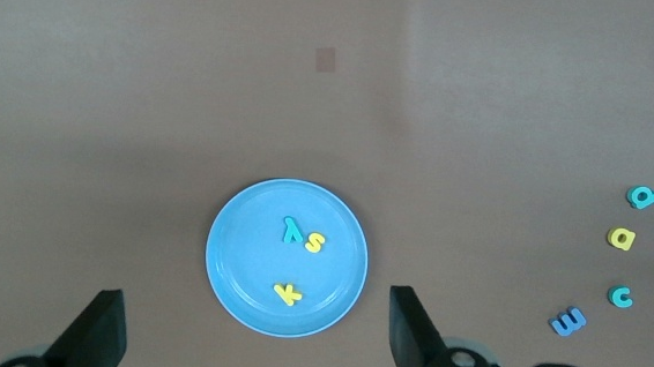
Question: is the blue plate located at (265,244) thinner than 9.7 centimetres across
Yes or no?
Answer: no

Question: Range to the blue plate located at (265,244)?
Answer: 56.3 centimetres

